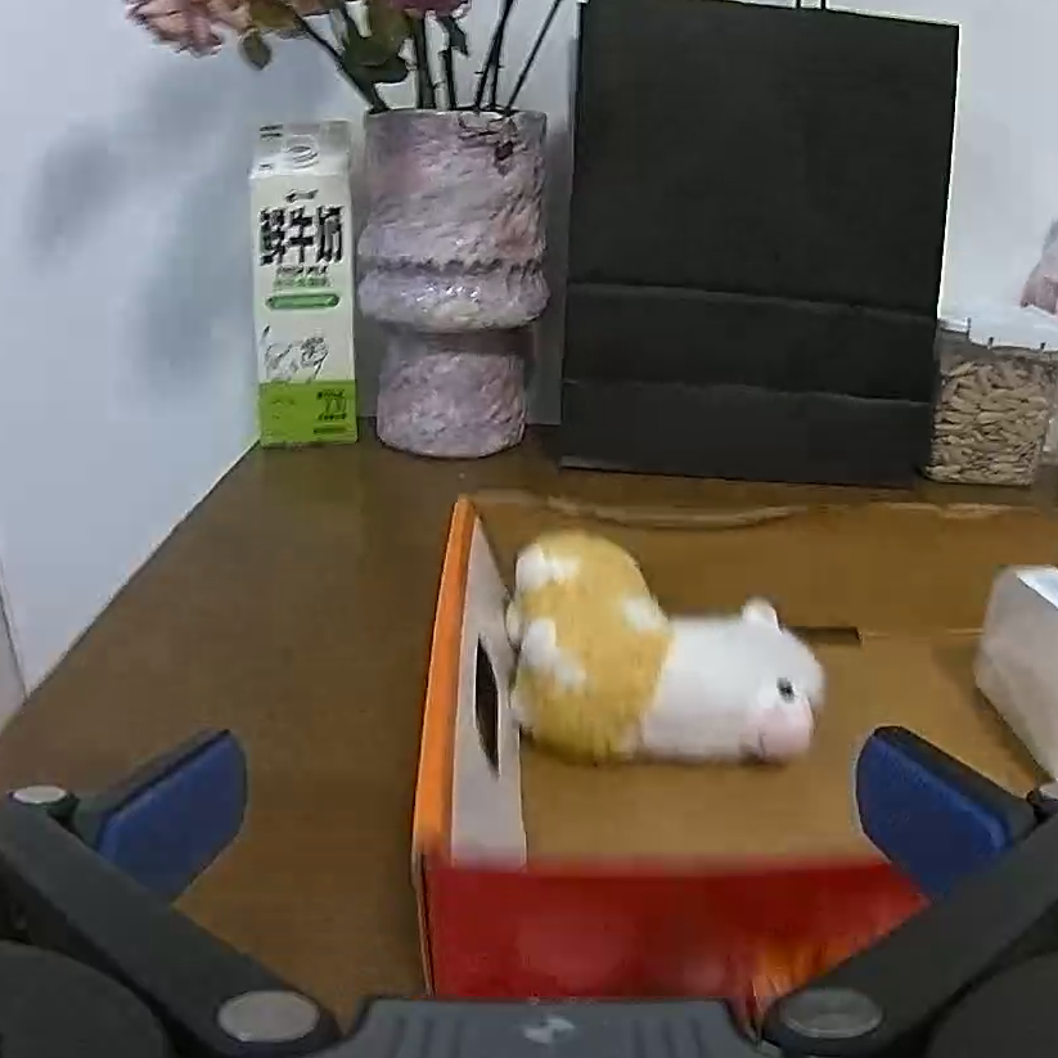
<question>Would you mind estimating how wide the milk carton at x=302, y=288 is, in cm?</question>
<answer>7.3 centimeters</answer>
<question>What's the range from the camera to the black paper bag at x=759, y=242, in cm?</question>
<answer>61.6 centimeters</answer>
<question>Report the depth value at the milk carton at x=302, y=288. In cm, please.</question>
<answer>65.7 centimeters</answer>
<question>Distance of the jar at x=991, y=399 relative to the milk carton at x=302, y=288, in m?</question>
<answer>0.502 meters</answer>
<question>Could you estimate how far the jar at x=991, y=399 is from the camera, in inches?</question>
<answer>25.3 inches</answer>
